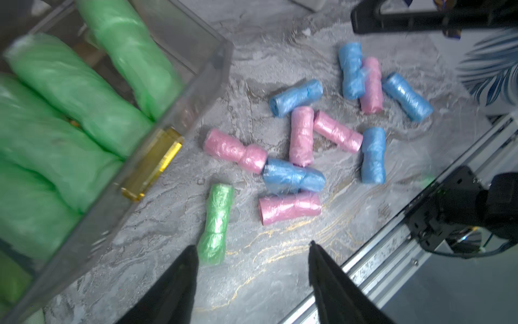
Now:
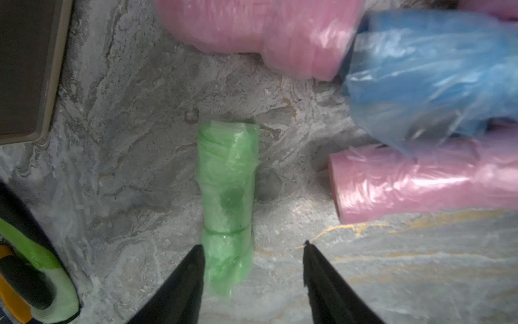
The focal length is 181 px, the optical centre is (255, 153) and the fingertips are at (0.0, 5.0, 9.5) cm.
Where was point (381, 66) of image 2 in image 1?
[270, 172]
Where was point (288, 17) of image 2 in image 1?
[248, 156]
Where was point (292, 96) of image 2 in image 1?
[245, 177]
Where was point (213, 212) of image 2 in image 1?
[214, 222]
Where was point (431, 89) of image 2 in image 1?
[282, 179]
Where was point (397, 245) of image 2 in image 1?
[283, 239]
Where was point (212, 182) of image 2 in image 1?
[217, 207]
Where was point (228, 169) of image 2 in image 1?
[224, 202]
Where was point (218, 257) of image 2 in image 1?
[212, 246]
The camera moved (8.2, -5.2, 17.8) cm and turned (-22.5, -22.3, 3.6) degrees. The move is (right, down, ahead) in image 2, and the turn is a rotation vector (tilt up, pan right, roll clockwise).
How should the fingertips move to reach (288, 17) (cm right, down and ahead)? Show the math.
Match in image 1: (248, 156)
Lens distortion: small, but non-square pixels can throw off triangulation
Estimated depth: about 8.4 cm
Right of the camera: about 1.6 cm
Down from the camera: about -5.9 cm
Offset = (right, down, depth) - fingertips = (1.6, -5.9, 8.4) - (0.0, 5.0, 9.5) = (1.6, -10.9, -1.1) cm
Would closing now pinch that exact spot? no
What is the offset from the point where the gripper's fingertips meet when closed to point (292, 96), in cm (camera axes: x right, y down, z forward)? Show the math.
Match in image 1: (245, 177)
Lens distortion: small
Without the rotation = (245, 177) rotated by (22.5, 22.3, -3.6) degrees = (319, 101)
Shift in x = 319 - 292 = 27 px
Pixels from centre = 319 - 255 = 64 px
Depth = (focal length * move right - pixels from centre * move ahead) / shift = (181 * 8.2 - 64 * 17.8) / 27 = (1484.2 - 1139.2) / 27 = 345 / 27 = 12.8 cm
Right of the camera: about 2.6 cm
Down from the camera: about -3.8 cm
Offset = (right, down, depth) - fingertips = (2.6, -3.8, 12.8) - (0.0, 5.0, 9.5) = (2.6, -8.8, 3.3) cm
Would closing now pinch that exact spot? no
